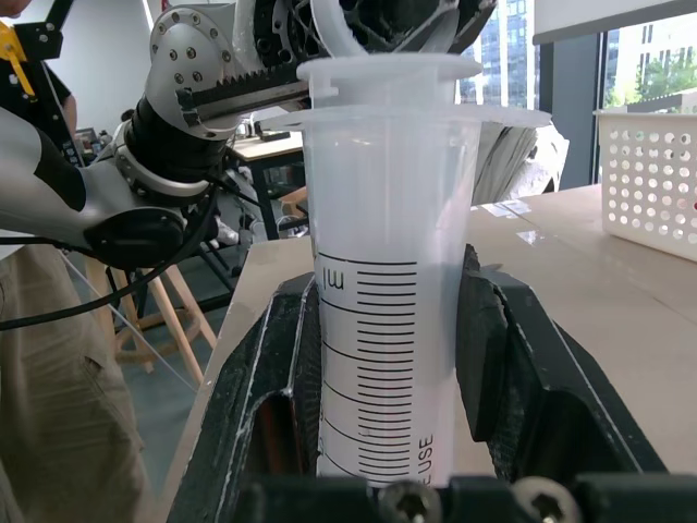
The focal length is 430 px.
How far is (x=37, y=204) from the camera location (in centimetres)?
25.2

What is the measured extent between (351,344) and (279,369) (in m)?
0.025

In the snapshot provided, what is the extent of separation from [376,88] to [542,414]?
0.058 metres

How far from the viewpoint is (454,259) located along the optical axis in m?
0.083

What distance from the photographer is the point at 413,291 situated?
8.0 centimetres

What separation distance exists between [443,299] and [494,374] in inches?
0.72

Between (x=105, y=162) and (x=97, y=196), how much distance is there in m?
0.023

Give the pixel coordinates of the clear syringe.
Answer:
(387, 327)

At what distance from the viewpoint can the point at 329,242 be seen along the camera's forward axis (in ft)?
0.273

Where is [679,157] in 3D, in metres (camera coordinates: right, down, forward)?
(0.284, -0.087, 0.359)

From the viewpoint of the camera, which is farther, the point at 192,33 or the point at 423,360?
the point at 192,33

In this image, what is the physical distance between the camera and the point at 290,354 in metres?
0.067

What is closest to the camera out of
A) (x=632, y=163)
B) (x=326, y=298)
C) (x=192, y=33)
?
(x=326, y=298)

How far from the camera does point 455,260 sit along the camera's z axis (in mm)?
83

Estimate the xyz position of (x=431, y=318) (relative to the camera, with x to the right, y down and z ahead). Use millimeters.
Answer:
(17, 11, 83)

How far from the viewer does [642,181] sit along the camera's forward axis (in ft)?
1.296

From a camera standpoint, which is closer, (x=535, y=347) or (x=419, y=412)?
(x=535, y=347)

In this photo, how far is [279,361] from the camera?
6.6cm
